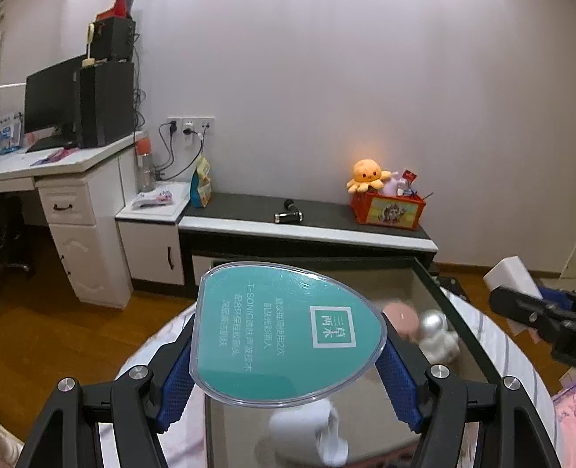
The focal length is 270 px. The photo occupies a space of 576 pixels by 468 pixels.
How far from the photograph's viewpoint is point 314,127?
3.974ft

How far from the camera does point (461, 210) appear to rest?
4.731 ft

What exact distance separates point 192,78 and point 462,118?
4.577ft

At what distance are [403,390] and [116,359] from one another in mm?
1167

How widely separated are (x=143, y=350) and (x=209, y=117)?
116.6 cm

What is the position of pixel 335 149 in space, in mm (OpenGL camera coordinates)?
(231, 414, -1265)

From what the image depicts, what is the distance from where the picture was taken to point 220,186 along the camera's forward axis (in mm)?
1339

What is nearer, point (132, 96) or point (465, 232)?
point (132, 96)

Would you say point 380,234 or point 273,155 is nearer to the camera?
point 380,234

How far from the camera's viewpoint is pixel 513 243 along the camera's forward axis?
157.6 centimetres

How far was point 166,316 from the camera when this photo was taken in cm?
111.3

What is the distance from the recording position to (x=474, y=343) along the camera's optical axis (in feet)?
0.743

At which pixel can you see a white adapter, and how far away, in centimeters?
[189, 126], 116.4 centimeters

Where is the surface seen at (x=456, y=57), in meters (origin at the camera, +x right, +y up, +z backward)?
(0.875, 0.935, -0.983)

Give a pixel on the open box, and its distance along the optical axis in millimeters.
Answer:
(432, 295), 308 millimeters

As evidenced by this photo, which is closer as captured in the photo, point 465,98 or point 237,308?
point 237,308

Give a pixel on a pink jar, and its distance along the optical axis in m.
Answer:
[400, 316], 0.255 m

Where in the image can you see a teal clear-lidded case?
(286, 335)

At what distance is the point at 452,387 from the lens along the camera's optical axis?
6.1cm

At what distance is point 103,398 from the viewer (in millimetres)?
57

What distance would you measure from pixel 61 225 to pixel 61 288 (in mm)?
537
